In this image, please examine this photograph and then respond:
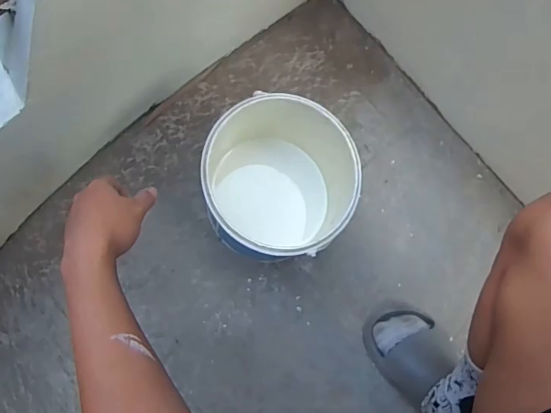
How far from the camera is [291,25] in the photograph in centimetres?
77.7

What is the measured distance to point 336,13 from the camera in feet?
2.610

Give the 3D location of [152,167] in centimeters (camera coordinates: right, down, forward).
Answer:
(-18.9, -5.1, 70.2)

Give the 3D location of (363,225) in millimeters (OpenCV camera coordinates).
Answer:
(135, 29, 726)

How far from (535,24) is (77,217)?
552 millimetres

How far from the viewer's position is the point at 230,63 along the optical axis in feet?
2.460

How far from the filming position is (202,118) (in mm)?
726

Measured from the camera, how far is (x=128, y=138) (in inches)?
27.61

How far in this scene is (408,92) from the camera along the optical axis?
79.0cm

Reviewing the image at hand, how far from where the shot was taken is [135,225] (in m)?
0.417

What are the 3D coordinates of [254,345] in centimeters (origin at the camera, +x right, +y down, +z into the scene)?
(-4.2, 20.1, 67.9)

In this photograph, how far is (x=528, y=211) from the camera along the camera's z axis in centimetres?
39.5

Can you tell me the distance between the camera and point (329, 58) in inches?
30.57
